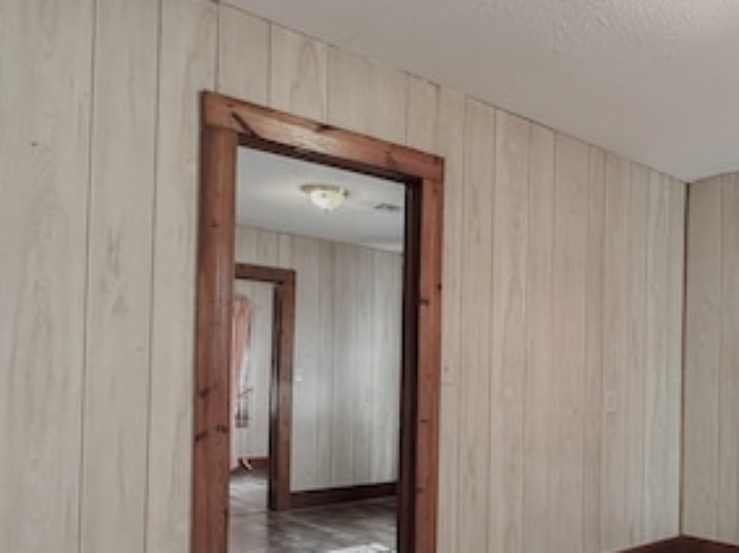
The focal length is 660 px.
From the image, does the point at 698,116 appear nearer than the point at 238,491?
Yes

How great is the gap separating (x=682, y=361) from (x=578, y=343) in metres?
1.00

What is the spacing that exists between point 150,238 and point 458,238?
1.24 meters

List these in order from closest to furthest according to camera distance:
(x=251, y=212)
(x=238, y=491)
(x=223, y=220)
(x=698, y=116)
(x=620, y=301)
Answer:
(x=223, y=220), (x=698, y=116), (x=620, y=301), (x=251, y=212), (x=238, y=491)

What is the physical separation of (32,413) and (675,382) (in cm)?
325

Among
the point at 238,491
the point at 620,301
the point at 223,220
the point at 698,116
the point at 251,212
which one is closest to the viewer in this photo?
the point at 223,220

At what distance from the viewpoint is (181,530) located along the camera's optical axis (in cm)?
230

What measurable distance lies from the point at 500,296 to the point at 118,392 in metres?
1.62

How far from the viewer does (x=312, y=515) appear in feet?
18.8

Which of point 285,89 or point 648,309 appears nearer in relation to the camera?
point 285,89

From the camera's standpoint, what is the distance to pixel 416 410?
9.24 ft

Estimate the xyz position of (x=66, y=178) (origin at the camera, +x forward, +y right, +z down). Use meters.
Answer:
(2.32, -0.82, -0.25)

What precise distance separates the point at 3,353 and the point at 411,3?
5.41 ft

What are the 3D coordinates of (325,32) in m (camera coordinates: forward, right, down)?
(2.74, -0.10, -0.87)

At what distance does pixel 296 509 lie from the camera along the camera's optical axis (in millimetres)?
5930

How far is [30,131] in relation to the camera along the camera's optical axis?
7.53ft

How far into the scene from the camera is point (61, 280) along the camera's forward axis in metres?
2.27

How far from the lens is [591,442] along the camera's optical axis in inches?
131

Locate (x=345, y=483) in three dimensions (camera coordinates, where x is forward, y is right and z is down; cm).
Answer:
(627, -17, 198)

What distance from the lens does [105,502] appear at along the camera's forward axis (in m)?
2.22

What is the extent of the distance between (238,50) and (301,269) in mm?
3912

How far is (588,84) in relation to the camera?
2868 mm
